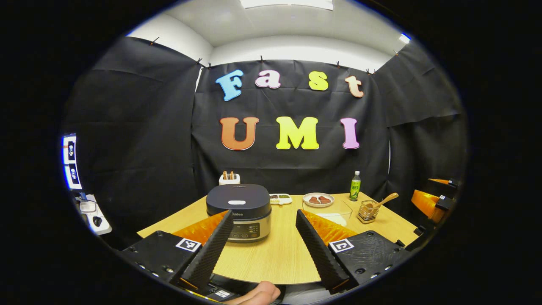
Compute the depth of the rice cooker seen at (x=239, y=212) in camera coordinates. Tell me briefly.
Somewhere near 0.325 m.
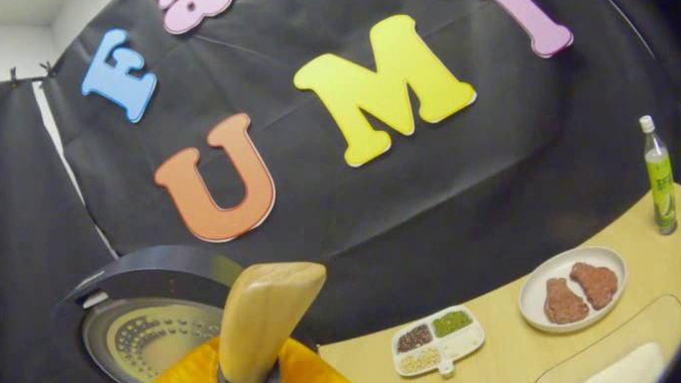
Compute the depth of pixel (x=0, y=155) in camera coordinates. Tell me briefly.
Somewhere near 0.518 m.
